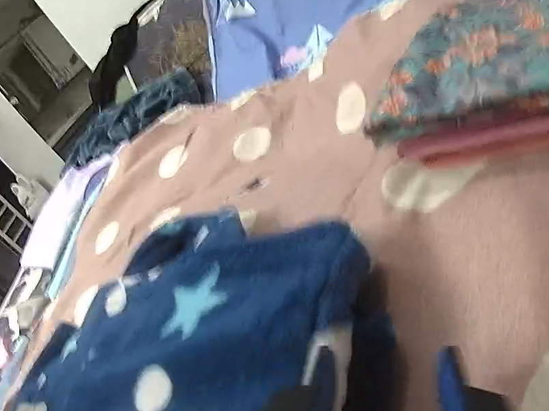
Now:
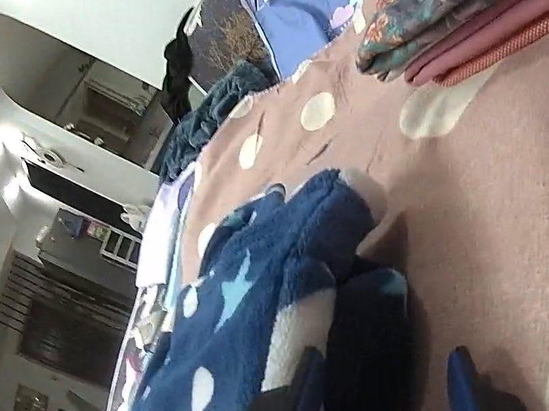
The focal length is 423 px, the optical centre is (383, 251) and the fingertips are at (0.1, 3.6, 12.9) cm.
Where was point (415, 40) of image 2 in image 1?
[424, 125]
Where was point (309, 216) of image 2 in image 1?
[334, 257]
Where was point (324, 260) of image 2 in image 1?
[343, 298]
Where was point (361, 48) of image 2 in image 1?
[368, 114]
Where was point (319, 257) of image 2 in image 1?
[341, 295]
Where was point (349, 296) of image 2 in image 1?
[360, 331]
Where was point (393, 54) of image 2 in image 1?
[399, 130]
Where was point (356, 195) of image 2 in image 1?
[363, 249]
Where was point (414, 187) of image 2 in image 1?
[394, 250]
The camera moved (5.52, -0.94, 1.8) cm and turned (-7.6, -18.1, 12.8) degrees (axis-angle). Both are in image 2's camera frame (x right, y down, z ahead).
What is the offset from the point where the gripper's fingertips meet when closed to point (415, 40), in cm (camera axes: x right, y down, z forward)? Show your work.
Same point in image 1: (424, 125)
Lens distortion: noticeable, but triangulation still works here
With the camera's turn undone = (424, 125) rotated by (7.6, 18.1, -12.8) degrees = (532, 25)
Parallax in x = 532 − 415 = 117 px
Pixels from centre = 532 − 383 = 149 px
Depth = (focal length × move right − pixels from centre × move ahead) ÷ parallax = (423 × 5.52 − 149 × 1.8) ÷ 117 = (2334.96 − 268.2) ÷ 117 = 2066.76 ÷ 117 = 17.7 cm
Right of the camera ≈ 1.5 cm
Down from the camera ≈ -9.8 cm
From the fingertips = (right, down, depth) − fingertips = (1.5, -9.8, 17.7) − (0.1, 3.6, 12.9) = (1.4, -13.4, 4.8) cm
Between the fingers? no
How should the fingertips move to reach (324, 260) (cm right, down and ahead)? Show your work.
Same point in image 1: (343, 298)
Lens distortion: small
With the camera's turn undone = (343, 298) rotated by (7.6, 18.1, -12.8) degrees = (483, 235)
Parallax in x = 483 − 324 = 159 px
Pixels from centre = 483 − 383 = 100 px
Depth = (focal length × move right − pixels from centre × move ahead) ÷ parallax = (423 × 5.52 − 100 × 1.8) ÷ 159 = (2334.96 − 180) ÷ 159 = 2154.96 ÷ 159 = 13.6 cm
Right of the camera = (x − centre x) × depth ÷ focal length = (324 − 383) × 13.6 ÷ 423 = -1.9 cm
Down from the camera = (y − centre y) × depth ÷ focal length = (260 − 251) × 13.6 ÷ 423 = 0.3 cm
From the fingertips = (right, down, depth) − fingertips = (-1.9, 0.3, 13.6) − (0.1, 3.6, 12.9) = (-2.0, -3.3, 0.7) cm
Between the fingers? no
